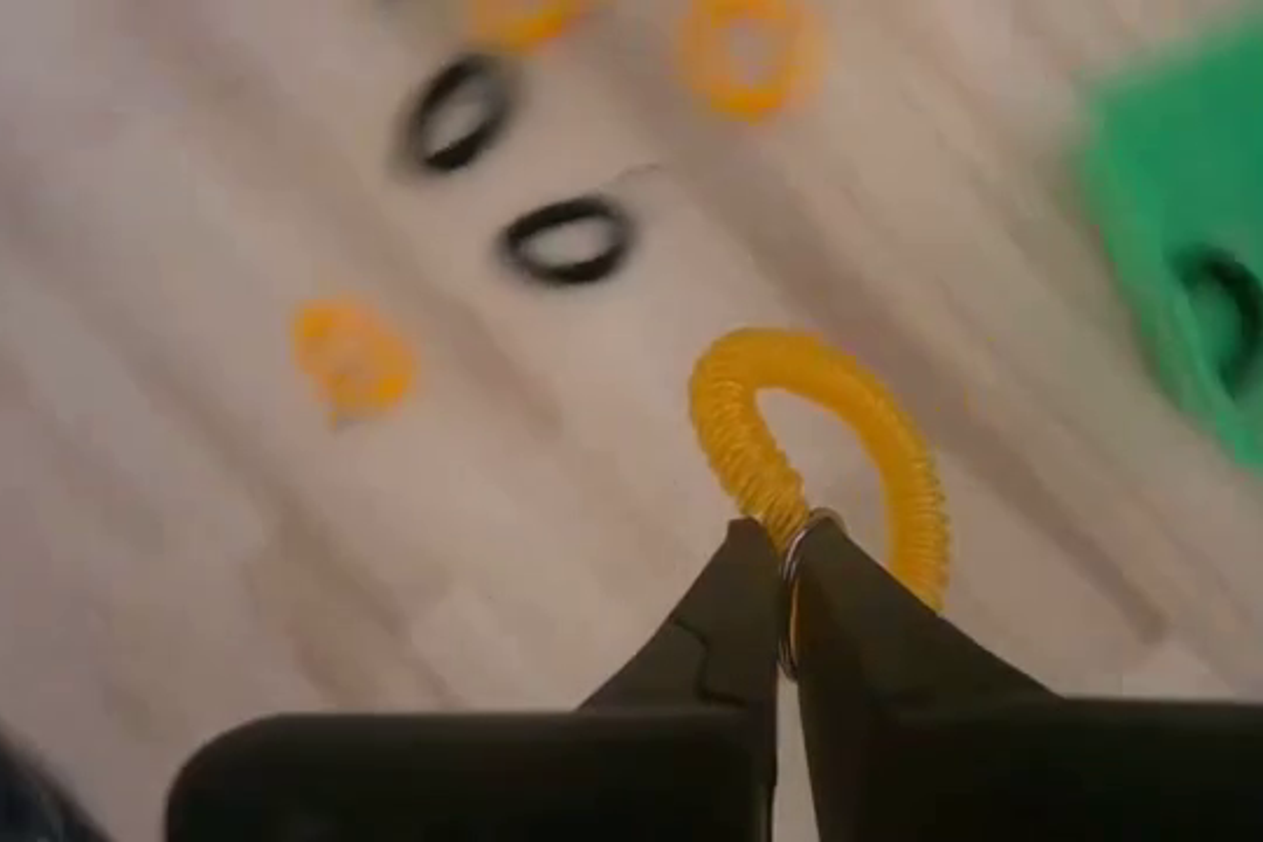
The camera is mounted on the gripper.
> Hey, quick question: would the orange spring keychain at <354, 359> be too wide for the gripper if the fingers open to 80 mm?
no
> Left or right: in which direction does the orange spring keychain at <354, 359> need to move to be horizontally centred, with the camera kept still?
right
